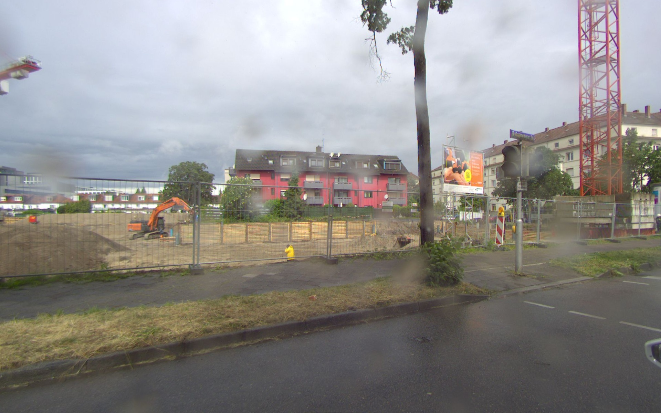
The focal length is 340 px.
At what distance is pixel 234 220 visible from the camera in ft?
140

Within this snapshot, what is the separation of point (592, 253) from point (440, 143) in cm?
692

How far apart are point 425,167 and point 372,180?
60487 mm

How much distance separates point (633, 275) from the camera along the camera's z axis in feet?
27.1

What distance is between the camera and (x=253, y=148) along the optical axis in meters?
66.6

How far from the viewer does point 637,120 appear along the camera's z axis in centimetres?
5723

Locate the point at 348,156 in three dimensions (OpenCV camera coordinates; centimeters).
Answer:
(312, -1039, 7024)

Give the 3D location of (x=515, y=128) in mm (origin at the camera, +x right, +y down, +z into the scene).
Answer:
(4502, -1905, 8341)

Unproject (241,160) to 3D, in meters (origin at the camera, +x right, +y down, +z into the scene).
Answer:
(-16.61, -8.41, 61.70)

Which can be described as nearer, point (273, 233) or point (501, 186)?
point (273, 233)

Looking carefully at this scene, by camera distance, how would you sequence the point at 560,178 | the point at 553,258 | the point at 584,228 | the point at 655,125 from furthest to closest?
the point at 655,125
the point at 560,178
the point at 584,228
the point at 553,258

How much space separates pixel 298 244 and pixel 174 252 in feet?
40.3

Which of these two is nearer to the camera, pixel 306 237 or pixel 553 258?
pixel 553 258

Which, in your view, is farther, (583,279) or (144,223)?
(144,223)

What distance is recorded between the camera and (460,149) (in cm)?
1592

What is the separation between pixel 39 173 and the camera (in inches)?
246

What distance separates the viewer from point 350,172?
66.8 meters

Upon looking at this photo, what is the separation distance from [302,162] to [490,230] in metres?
53.6

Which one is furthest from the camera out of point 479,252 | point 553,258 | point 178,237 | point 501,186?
point 501,186

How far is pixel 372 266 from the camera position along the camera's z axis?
27.7 ft

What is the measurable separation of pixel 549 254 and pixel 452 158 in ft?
19.7

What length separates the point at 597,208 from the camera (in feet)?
81.6

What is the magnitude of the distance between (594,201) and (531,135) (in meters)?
21.9
